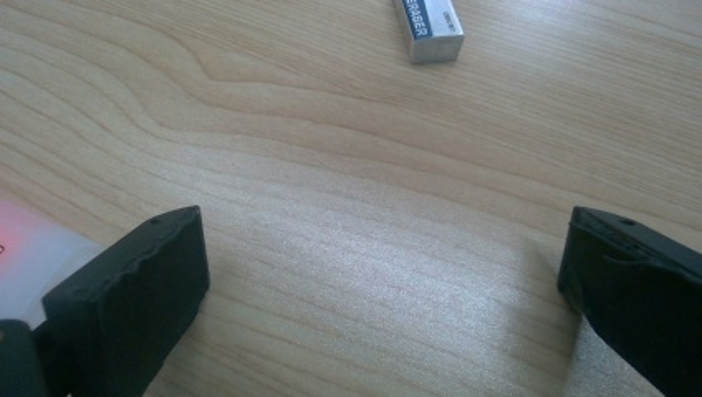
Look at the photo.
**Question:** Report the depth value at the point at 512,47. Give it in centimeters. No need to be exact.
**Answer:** 14 cm

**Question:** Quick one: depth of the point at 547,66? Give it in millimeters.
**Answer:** 132 mm

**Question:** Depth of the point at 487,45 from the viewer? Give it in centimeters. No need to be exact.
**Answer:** 14 cm

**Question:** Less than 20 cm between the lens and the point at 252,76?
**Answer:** yep

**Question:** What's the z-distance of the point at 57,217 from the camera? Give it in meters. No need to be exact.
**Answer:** 0.11 m

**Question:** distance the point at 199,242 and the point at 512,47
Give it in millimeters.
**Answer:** 130 mm

